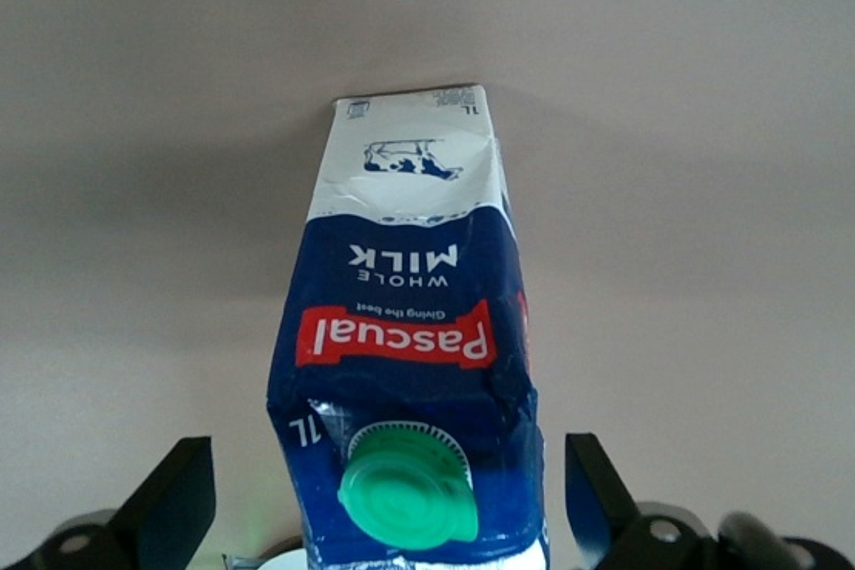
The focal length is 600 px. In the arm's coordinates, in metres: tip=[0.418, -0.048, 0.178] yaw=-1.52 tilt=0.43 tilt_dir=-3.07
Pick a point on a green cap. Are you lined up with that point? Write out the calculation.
Green cap: at (405, 481)
Where the gripper would land: (389, 444)
Error right in the image: about 0.005 m
Error up in the image: about 0.011 m (measured parallel to the ground, though from here the point appears below the landing spot)
Image right, in the arm's axes = (cos(yaw), sin(yaw)) = (cos(-1.52), sin(-1.52)) = (0.051, -0.999)
Image up, in the arm's axes = (-sin(yaw), cos(yaw)) = (0.999, 0.051)
Move = error right * image right + error up * image up = 0.005 * (0.051, -0.999) + 0.011 * (0.999, 0.051) = (0.011, -0.004) m
New position = tip + move = (0.418, -0.048) + (0.011, -0.004) = (0.429, -0.052) m
Length of the move = sqrt(0.011^2 + (-0.004)^2) = 0.012 m
Lined up (within 0.02 m)? 0.012 < 0.02, so yes
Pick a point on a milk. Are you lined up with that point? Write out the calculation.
Milk: at (409, 381)
Where the gripper would land: (389, 444)
Error right in the image: about 0.006 m
Error up in the image: about 0.027 m
Image right, in the arm's axes = (cos(yaw), sin(yaw)) = (cos(-1.52), sin(-1.52)) = (0.051, -0.999)
Image up, in the arm's axes = (-sin(yaw), cos(yaw)) = (0.999, 0.051)
Move = error right * image right + error up * image up = 0.006 * (0.051, -0.999) + 0.027 * (0.999, 0.051) = (0.027, -0.005) m
New position = tip + move = (0.418, -0.048) + (0.027, -0.005) = (0.445, -0.053) m
Length of the move = sqrt(0.027^2 + (-0.005)^2) = 0.027 m
Lined up (within 0.02 m)? 0.027 >= 0.02, so no
